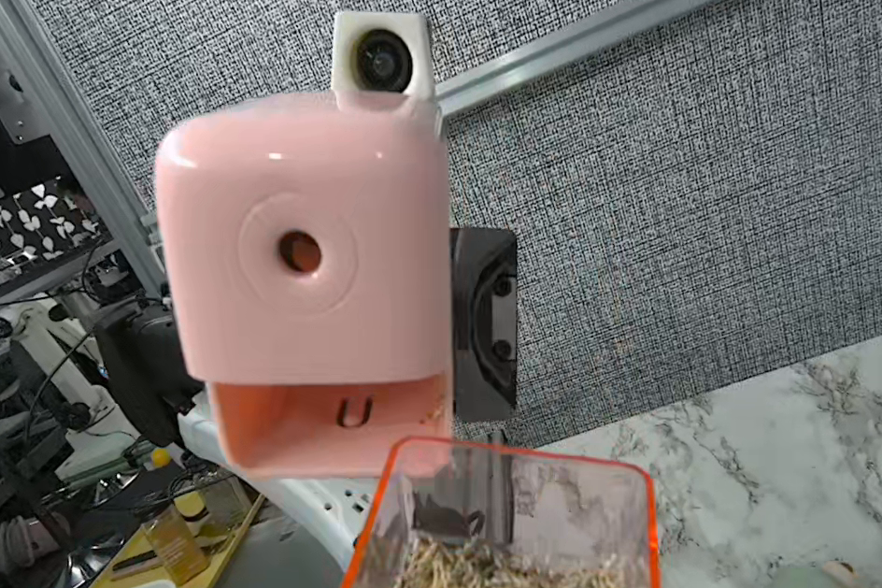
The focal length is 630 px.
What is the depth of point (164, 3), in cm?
63.6
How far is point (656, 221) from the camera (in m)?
0.726
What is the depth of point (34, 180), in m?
0.780
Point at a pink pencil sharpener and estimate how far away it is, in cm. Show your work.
Location: (299, 184)
Opposite edges: (172, 290), (449, 281)
Size in the image = sqrt((449 - 172)**2 + (290 - 281)**2) = 277 px
Real size ~ 5.3 cm
Depth = focal length * real size / size in the image = 630 * 5.3 / 277 = 12.1 cm
